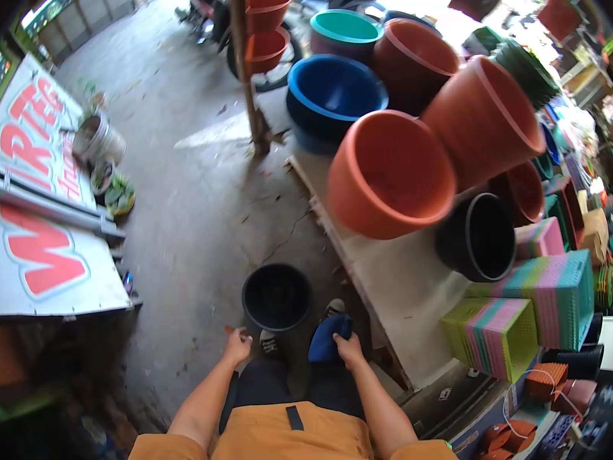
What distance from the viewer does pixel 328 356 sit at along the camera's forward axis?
1.964 feet

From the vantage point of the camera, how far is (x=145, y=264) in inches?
45.97

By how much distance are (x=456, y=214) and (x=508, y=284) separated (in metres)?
0.346

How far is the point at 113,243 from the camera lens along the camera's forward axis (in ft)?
3.498

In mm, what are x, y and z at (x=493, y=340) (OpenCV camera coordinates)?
(583, 341, 502)

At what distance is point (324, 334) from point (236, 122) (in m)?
1.369

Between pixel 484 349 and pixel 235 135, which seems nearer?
pixel 484 349

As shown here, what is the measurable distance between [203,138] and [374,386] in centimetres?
154.3

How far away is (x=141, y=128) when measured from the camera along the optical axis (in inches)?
52.05

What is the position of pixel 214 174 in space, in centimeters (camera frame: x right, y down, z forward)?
(-54.1, -32.6, 129.0)

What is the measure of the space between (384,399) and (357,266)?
47.0 centimetres

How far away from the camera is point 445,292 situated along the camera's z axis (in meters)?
0.840

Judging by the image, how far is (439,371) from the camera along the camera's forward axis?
78.4cm

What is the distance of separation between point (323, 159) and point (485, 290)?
0.791m

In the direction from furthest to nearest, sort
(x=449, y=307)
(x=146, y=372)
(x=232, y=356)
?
(x=146, y=372) > (x=449, y=307) > (x=232, y=356)

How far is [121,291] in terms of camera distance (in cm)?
96.1

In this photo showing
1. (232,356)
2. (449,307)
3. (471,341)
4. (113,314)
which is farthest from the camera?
(113,314)

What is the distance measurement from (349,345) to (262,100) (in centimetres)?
97.9

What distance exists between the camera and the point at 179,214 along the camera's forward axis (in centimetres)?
124.4

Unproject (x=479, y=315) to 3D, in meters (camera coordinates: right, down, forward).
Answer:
(0.617, 0.302, 0.634)

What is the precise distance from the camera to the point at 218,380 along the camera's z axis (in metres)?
0.416

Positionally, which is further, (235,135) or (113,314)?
(235,135)
